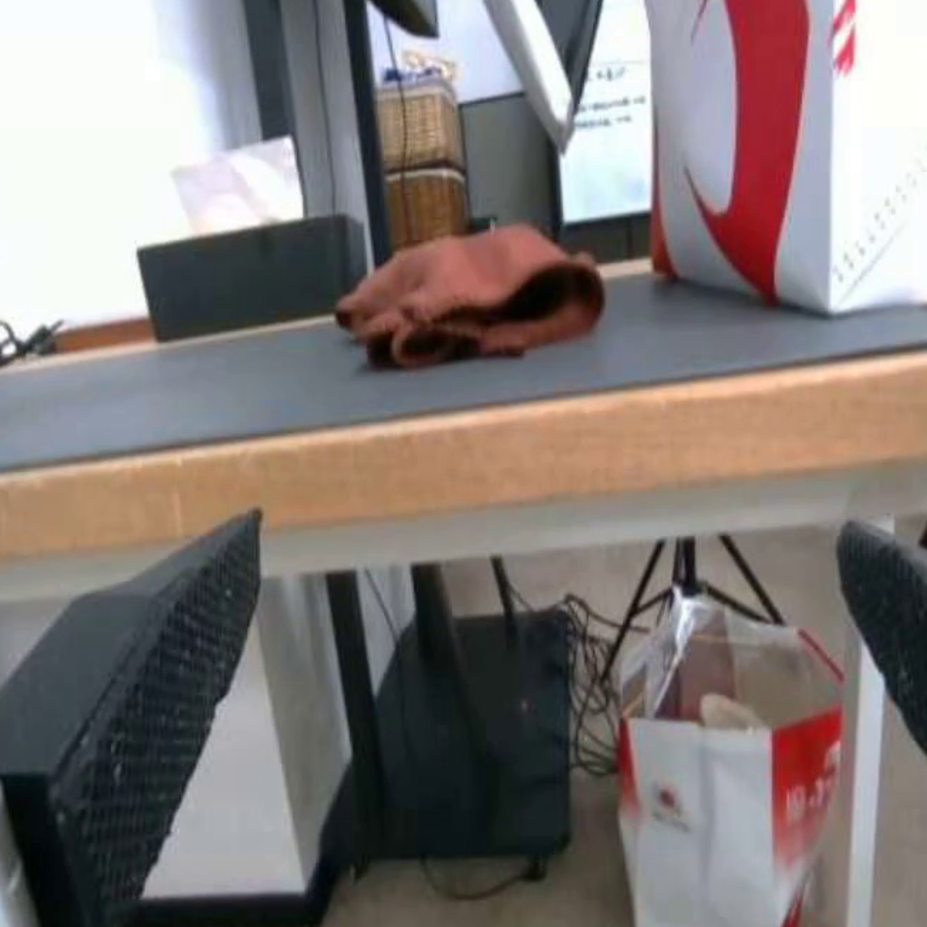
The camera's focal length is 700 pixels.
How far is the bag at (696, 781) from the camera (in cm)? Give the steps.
Physical span ≈ 27.8 cm
Endpoints: (621, 772), (832, 798)
Span in pixels = √((832 − 621)² + (798 − 772)²) = 213 px
Depth = focal length × physical span ÷ span in pixels = 700 × 27.8 ÷ 213 = 91.4 cm
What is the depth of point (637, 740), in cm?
95.3
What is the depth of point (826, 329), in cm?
25.3
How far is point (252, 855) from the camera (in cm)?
111.0
